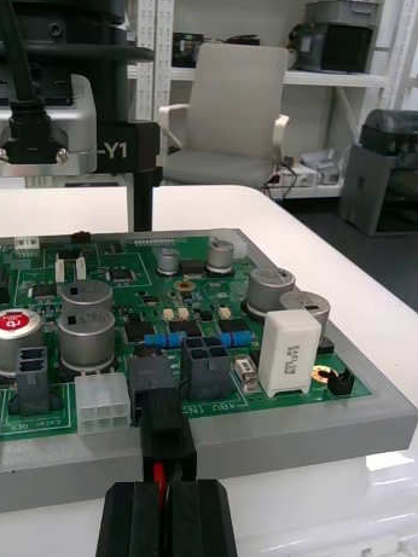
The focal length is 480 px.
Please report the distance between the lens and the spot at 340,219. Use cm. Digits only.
295
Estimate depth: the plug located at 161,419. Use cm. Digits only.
12
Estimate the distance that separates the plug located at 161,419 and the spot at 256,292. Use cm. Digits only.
8
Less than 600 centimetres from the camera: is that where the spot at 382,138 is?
yes
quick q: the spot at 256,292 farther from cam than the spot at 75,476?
yes
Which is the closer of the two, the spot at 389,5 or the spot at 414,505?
spot at 414,505
